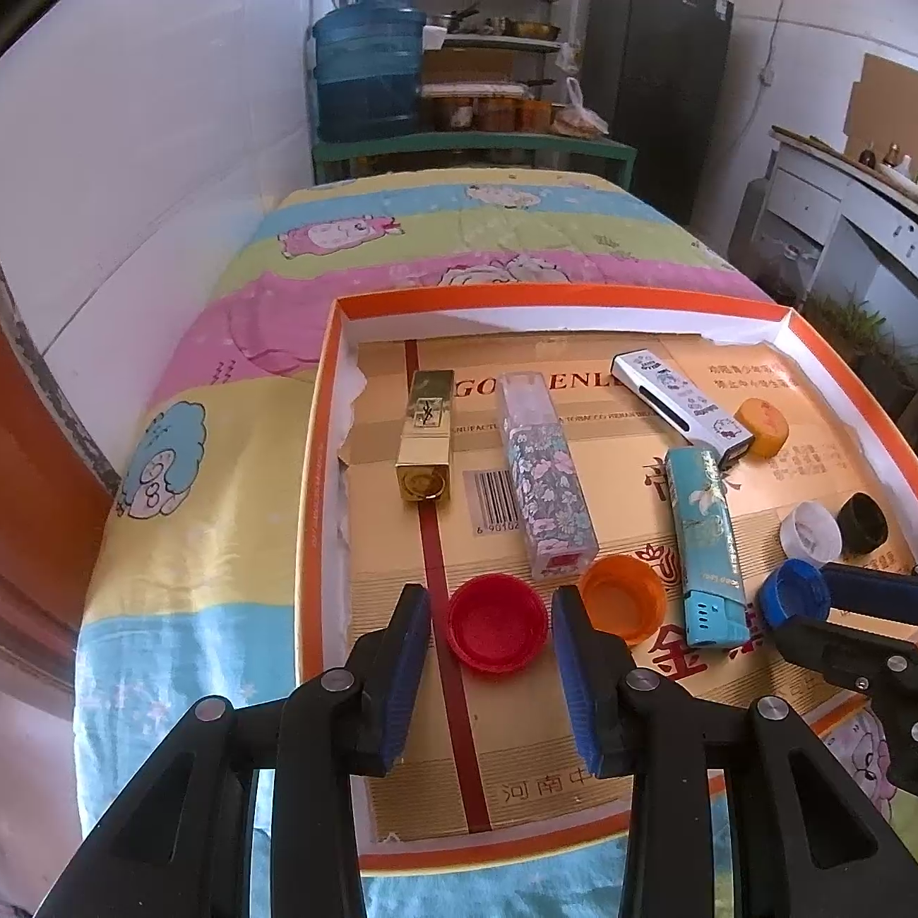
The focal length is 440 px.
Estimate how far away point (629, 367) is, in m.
0.202
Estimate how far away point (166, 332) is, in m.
0.219
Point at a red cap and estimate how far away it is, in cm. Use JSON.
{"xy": [496, 616], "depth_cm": 13.1}
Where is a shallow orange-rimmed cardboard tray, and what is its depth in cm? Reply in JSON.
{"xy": [460, 801], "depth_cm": 10.0}
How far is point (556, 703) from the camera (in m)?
0.120
